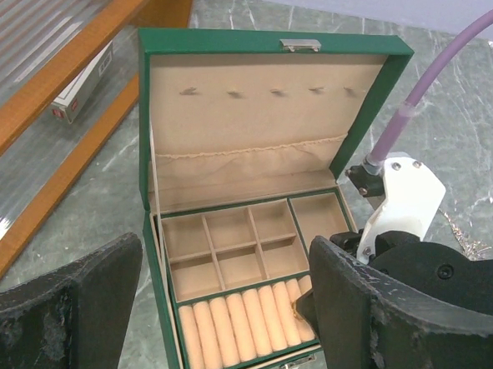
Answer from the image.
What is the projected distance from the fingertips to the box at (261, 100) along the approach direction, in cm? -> 18.7 centimeters.
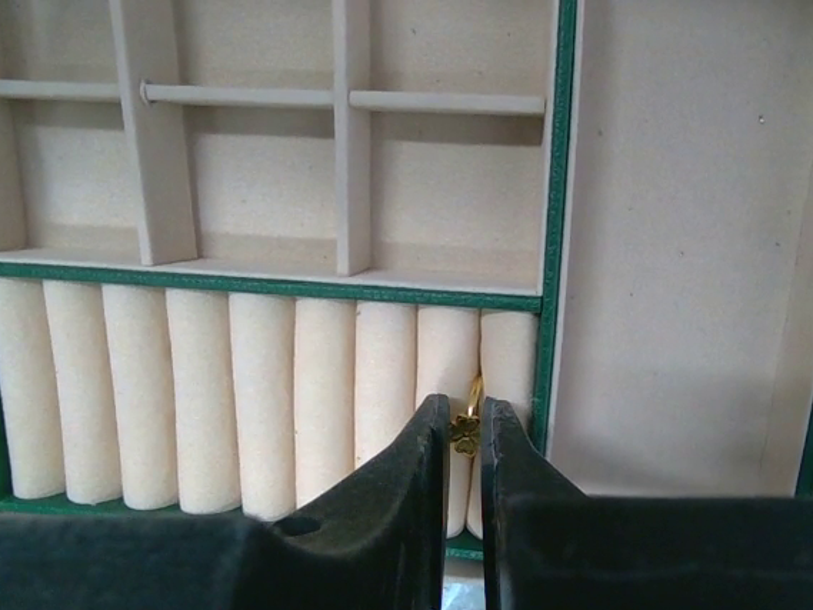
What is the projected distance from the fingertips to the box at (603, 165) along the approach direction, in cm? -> 4.8 centimeters.
